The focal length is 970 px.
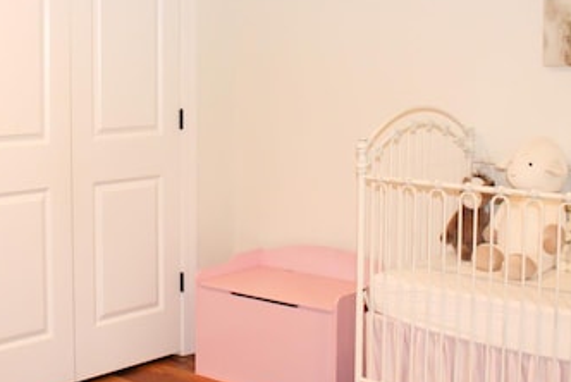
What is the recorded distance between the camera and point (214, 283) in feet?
13.2

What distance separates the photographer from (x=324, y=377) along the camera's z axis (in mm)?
3683

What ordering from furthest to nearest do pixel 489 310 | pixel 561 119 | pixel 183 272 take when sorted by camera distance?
pixel 183 272 > pixel 561 119 > pixel 489 310

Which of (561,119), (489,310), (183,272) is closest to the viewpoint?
(489,310)

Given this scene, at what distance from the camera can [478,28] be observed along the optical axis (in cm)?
369

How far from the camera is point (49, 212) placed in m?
3.73

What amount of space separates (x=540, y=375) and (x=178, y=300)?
5.96 feet

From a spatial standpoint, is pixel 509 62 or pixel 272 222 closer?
pixel 509 62

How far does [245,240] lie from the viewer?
4535mm

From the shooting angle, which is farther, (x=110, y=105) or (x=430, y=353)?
(x=110, y=105)

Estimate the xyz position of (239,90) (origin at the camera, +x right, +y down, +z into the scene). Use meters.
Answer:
(-0.21, -0.46, 4.44)

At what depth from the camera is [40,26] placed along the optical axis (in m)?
3.62

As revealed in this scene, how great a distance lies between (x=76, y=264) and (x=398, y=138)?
1.37 m

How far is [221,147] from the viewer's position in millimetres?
4408

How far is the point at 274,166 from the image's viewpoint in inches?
172

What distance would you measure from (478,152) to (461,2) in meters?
0.58

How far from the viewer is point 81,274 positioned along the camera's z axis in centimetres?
388

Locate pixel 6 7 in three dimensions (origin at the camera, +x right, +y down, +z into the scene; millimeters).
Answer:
(-1035, -677, 3498)

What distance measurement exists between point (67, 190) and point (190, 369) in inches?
37.6

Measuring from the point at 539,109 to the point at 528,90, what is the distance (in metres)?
0.08

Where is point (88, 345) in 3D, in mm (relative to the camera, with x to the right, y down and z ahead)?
(-801, 625, 3935)

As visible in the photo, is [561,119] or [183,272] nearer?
[561,119]

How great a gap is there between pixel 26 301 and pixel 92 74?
0.93 metres
